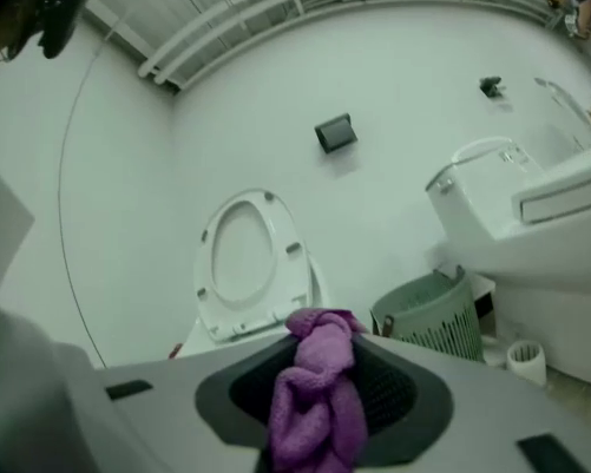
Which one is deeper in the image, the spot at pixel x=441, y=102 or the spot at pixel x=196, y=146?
The spot at pixel x=196, y=146.
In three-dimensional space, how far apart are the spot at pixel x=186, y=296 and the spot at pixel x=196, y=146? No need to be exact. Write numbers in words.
One hundred two centimetres.
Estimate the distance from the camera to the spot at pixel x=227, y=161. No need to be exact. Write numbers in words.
One hundred five centimetres.
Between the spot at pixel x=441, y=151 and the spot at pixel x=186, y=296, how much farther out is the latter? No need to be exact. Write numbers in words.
Thirty-one centimetres.
